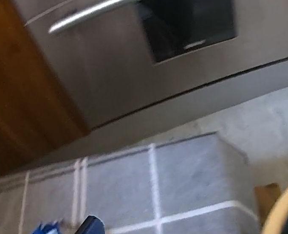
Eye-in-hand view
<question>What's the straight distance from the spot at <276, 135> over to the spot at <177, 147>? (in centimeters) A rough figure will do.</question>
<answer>35</answer>
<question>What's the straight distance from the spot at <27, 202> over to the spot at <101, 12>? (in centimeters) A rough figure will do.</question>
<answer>34</answer>
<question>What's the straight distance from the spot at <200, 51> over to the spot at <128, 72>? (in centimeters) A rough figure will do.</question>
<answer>16</answer>
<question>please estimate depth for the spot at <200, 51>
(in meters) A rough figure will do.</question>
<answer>0.56</answer>
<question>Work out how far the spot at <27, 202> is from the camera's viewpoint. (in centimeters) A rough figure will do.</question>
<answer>41</answer>
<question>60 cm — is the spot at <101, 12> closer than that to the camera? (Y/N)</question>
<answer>Y.</answer>
